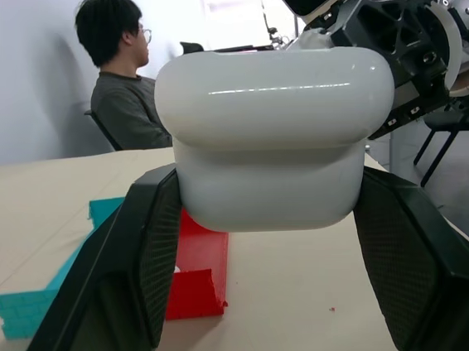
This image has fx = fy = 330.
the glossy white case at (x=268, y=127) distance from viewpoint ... 7.3 centimetres
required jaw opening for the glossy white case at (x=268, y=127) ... 4.8 centimetres
